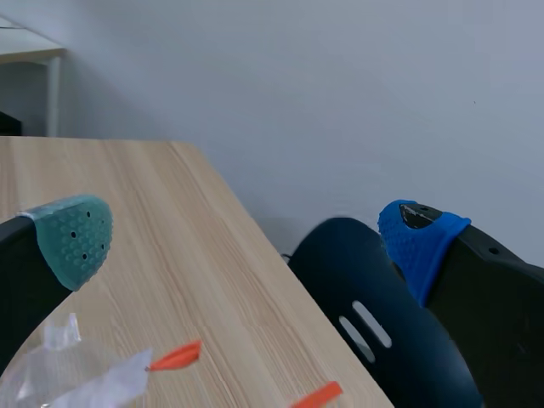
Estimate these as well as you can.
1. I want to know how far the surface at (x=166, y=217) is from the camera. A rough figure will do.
0.63m.
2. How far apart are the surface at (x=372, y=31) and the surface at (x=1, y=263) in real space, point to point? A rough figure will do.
0.94m.
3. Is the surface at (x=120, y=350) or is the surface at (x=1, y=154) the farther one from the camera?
The surface at (x=1, y=154).
